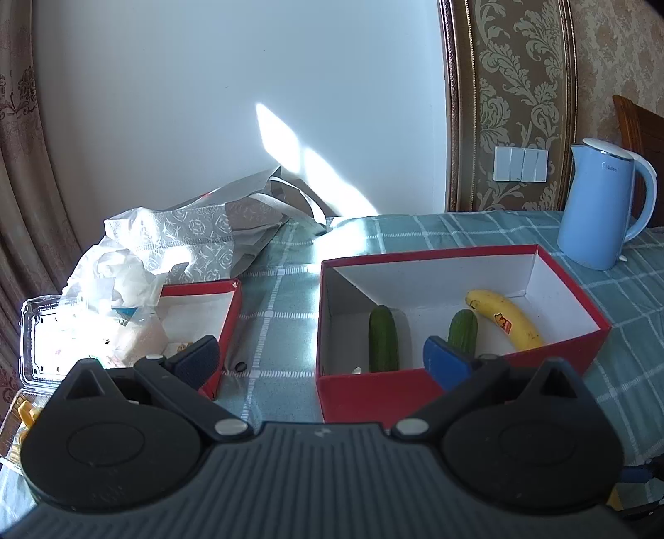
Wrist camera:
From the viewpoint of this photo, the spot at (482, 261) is 0.372 m away.
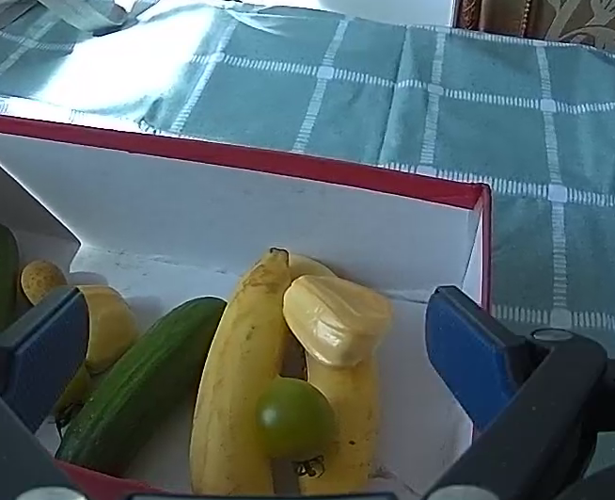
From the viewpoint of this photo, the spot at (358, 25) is 0.603 m away.
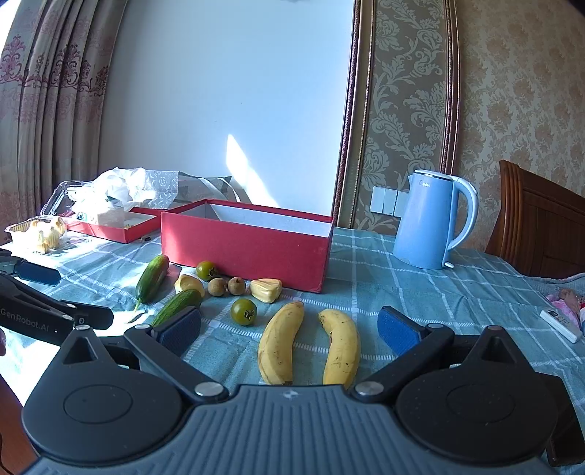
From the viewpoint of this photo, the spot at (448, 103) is 0.756 m away.
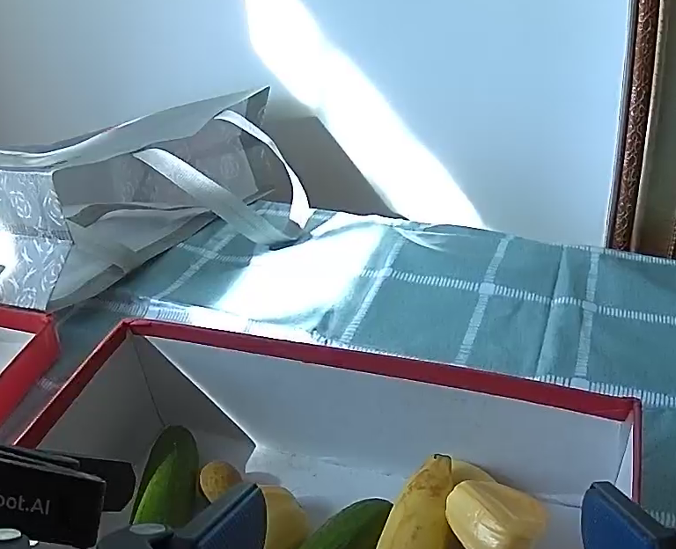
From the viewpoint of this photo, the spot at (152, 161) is 0.585 m away.
